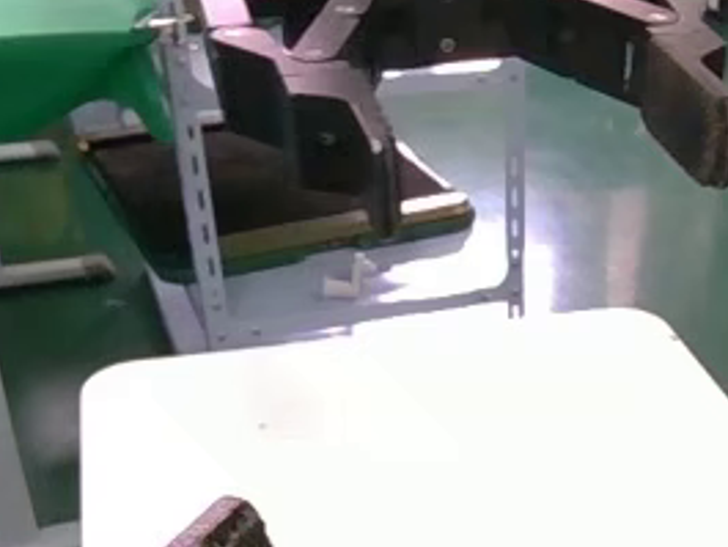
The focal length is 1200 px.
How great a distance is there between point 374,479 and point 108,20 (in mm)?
765

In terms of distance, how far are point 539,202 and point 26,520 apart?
1622 millimetres

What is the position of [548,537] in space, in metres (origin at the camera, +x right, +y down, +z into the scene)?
(0.145, 0.208, 0.924)

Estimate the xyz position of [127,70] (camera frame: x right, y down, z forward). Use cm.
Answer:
(-27.4, -23.9, 154.8)

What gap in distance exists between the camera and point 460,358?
3.868ft

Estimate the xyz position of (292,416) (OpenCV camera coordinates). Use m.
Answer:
(-0.062, 0.131, 1.108)

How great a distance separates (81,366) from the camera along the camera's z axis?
2440mm

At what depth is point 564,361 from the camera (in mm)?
1167

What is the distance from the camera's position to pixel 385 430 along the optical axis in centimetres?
107.4

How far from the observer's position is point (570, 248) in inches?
110.85

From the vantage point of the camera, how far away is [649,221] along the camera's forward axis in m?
2.951

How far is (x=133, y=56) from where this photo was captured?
5.048 ft

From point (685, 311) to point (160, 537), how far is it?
1789 mm

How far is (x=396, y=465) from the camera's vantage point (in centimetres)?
102.7

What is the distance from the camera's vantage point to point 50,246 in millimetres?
2913
